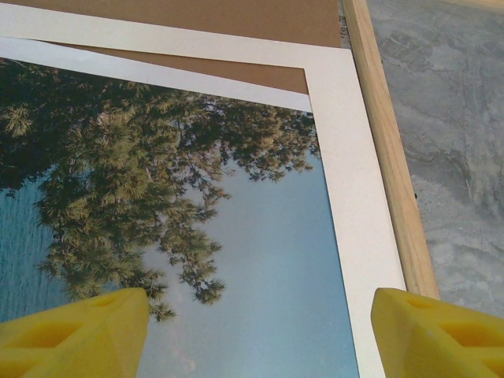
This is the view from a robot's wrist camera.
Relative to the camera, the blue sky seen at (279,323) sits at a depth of one hundred eighty-seven millimetres.
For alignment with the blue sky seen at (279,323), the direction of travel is right.
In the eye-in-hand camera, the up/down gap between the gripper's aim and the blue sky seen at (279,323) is eighty-three millimetres down.
